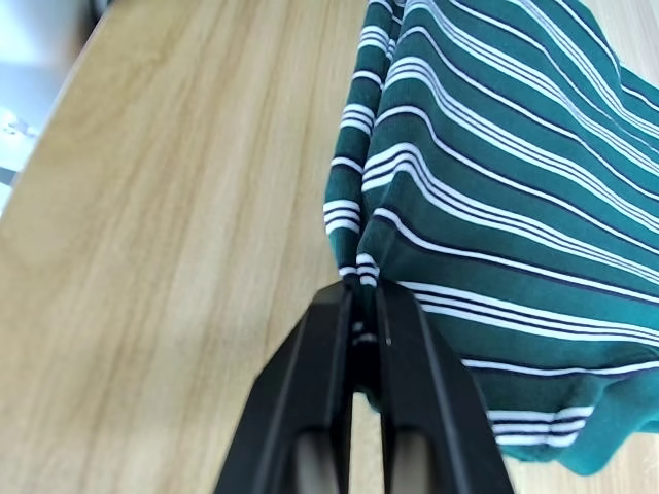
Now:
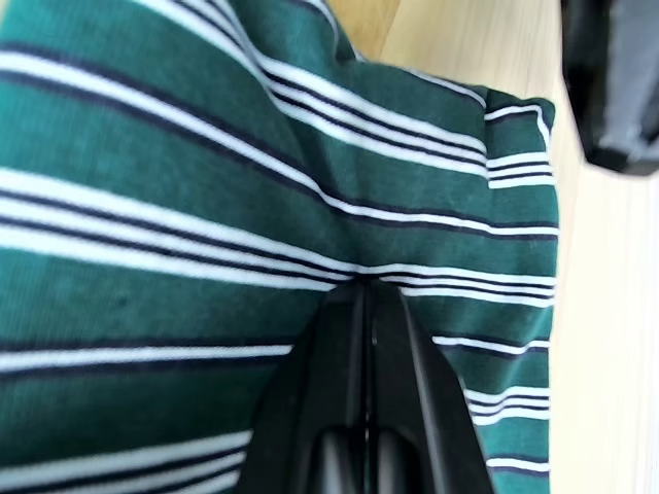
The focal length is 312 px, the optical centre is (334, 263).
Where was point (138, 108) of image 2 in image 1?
[527, 161]
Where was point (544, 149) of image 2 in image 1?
out of view
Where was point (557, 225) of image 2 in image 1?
out of view
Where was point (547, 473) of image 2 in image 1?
out of view
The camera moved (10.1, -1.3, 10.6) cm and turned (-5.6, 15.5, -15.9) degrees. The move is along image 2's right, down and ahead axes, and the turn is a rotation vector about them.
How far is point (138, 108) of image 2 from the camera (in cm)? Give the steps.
In image 1: (527, 161)
Lens distortion: small
With the camera's turn undone = (527, 161) rotated by (5.6, -15.5, 15.9) degrees = (451, 183)
Parallax in x = 451 − 138 = 313 px
Pixels from centre = 451 − 334 = 117 px
Depth = (focal length × move right − pixels from centre × move ahead) ÷ parallax = (312 × 10.1 − 117 × 10.6) ÷ 313 = (3151.2 − 1240.2) ÷ 313 = 1911 ÷ 313 = 6.1 cm
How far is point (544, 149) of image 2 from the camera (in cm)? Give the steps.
In image 1: out of view, so can't triangulate
Depth ≈ 11.4 cm
